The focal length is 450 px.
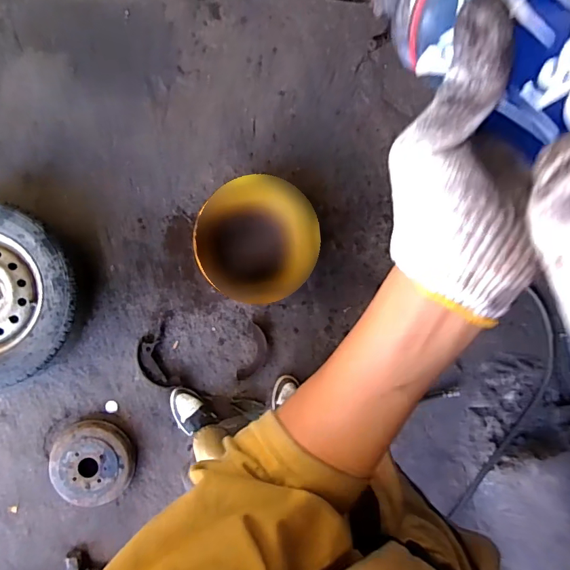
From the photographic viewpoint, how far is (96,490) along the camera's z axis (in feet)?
3.960

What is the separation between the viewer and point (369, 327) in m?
0.277

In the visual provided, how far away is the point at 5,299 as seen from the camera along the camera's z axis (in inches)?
46.37

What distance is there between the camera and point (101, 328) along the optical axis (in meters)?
1.359

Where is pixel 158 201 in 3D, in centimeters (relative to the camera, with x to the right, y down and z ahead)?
(-42.1, -26.8, 144.2)

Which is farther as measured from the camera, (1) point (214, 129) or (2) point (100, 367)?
(1) point (214, 129)

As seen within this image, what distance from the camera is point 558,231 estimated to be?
0.182 meters

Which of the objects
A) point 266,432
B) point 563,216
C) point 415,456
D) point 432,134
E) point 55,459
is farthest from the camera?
point 415,456

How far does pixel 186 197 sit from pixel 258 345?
53.7 cm

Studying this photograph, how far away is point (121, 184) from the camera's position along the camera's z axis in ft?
4.724

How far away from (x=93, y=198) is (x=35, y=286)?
36.0cm

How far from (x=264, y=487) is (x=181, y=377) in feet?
3.782

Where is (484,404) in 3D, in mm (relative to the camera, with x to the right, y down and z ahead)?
(642, 404, 1561)

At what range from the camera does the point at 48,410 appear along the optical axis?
4.220ft

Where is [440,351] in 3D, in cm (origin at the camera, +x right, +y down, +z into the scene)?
(8.4, 3.8, 26.3)

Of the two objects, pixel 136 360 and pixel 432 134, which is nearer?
pixel 432 134

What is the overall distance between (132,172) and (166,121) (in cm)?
20.4

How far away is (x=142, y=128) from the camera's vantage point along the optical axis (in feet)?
4.837

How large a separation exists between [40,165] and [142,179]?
33.6 centimetres

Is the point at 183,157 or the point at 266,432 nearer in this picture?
the point at 266,432

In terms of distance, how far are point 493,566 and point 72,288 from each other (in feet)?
3.693

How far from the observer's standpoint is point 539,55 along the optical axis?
20.9cm

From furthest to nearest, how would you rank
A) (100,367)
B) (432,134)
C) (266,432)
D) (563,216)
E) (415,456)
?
(415,456) → (100,367) → (266,432) → (432,134) → (563,216)
